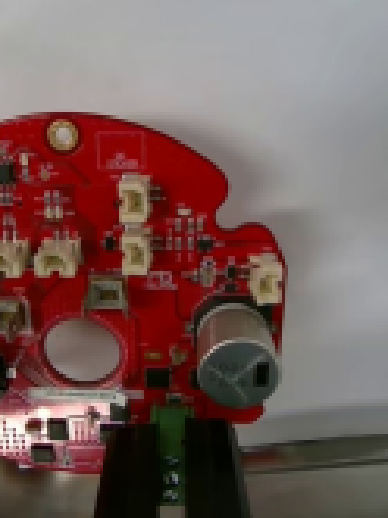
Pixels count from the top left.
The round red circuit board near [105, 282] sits 3.9 in from the camera.
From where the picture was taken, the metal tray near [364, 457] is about 5.4 in away.
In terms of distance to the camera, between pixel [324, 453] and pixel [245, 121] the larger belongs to pixel [324, 453].
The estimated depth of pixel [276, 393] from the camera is 5.5 in.
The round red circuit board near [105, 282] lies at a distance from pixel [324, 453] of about 3.5 in.
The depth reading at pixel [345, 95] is 4.1 in.
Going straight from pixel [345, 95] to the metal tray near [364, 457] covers 4.1 in.
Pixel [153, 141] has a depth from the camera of 3.5 in.
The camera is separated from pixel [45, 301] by 4.0 in.
